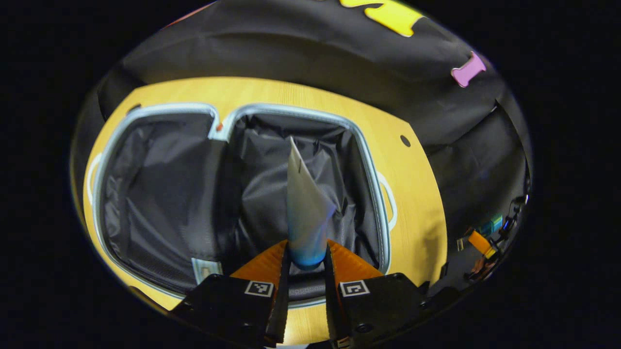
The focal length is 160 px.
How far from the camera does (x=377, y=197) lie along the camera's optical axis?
207 mm

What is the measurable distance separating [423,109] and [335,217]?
593 mm

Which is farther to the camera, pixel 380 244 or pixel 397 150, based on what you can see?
pixel 397 150

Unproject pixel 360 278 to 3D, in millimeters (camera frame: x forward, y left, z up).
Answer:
(70, -31, -72)

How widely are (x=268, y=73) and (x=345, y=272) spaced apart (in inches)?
18.10

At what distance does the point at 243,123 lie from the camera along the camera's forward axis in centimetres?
21.5

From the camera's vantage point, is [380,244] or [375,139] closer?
[380,244]

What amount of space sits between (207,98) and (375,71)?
0.441 metres

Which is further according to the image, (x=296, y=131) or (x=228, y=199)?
(x=296, y=131)

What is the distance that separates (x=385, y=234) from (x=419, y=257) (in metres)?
0.270

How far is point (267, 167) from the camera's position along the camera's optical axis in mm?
232

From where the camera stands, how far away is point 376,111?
45.4cm

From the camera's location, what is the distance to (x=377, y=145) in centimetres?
37.3

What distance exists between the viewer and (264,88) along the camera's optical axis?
1.036 feet

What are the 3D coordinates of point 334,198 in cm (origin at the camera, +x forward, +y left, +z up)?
(24.6, -4.0, -4.2)

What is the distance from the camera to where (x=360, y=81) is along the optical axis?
350 millimetres

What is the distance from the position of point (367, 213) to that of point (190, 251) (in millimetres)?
236

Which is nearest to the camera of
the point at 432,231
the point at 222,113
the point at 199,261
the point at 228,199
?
the point at 199,261

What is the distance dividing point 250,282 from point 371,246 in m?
0.184

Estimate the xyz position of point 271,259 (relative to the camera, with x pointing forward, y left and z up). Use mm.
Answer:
(100, 30, -72)

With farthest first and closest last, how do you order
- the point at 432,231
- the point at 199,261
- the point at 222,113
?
the point at 432,231, the point at 222,113, the point at 199,261

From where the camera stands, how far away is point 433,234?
335 mm

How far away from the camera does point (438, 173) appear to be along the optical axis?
648mm
